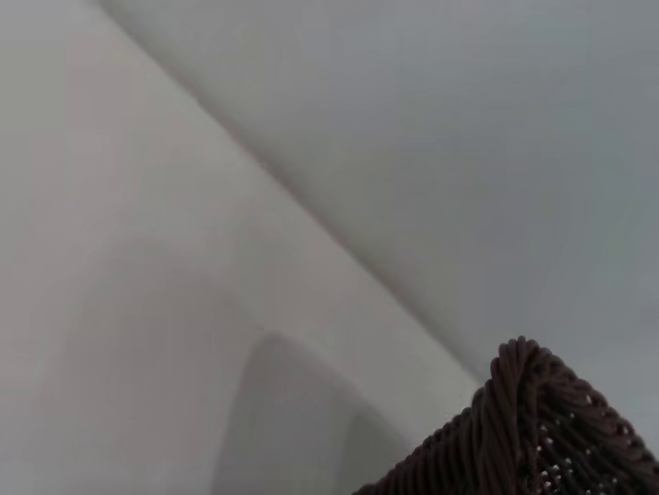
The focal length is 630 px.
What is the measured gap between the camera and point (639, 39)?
0.280 metres

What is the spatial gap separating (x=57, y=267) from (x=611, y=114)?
0.858 feet

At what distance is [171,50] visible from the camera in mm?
328

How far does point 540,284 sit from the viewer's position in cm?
39.9

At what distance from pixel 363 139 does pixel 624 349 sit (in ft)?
0.755

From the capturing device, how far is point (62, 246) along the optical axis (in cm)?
24.4

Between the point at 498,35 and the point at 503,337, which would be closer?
the point at 498,35

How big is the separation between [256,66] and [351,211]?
0.105 meters

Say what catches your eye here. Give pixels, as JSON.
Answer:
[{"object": "basket", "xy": [535, 434]}, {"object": "pale worktop", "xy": [154, 310]}]

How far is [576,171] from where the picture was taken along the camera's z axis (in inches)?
13.25

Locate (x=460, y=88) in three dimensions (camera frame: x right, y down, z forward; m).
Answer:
(0.069, -0.081, 0.316)

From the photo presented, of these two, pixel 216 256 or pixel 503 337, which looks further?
pixel 503 337

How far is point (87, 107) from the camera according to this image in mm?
281

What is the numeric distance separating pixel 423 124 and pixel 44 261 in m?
0.200

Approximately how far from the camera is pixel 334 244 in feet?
1.280

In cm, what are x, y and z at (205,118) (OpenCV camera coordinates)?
(-6.4, -7.2, 34.4)

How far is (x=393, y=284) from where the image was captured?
1.376 ft
